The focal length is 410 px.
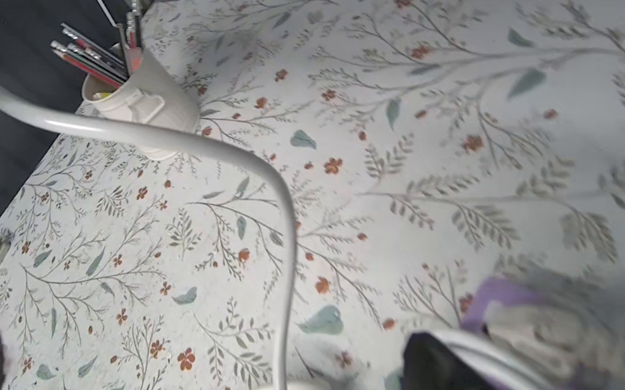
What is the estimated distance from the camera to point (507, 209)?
322 mm

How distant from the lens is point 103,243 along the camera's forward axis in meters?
0.457

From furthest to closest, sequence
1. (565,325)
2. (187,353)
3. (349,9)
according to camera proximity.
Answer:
(349,9), (187,353), (565,325)

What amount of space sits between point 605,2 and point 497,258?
8.28 inches

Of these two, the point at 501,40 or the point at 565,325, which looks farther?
the point at 501,40

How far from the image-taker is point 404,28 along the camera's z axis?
432 mm

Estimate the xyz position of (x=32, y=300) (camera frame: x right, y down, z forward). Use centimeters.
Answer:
(-33.8, 12.4, 46.0)

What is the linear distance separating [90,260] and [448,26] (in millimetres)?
444

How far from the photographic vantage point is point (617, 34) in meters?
0.350

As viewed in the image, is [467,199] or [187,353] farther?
[187,353]

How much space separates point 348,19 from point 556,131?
23.2 centimetres

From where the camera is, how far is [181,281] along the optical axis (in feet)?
1.288

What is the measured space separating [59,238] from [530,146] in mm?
511

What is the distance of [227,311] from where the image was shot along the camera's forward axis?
0.362 m

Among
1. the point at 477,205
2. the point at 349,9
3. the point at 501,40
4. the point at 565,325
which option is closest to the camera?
the point at 565,325

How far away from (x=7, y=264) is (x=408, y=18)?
1.921ft

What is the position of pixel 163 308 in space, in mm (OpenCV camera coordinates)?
(-141, 99, 387)

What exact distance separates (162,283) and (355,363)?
0.636ft

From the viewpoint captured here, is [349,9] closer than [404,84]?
No

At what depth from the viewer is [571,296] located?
11.43 inches

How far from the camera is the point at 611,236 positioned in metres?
0.297

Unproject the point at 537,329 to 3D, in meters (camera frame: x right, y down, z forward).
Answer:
(0.094, 0.052, 0.226)

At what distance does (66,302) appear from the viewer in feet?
1.432
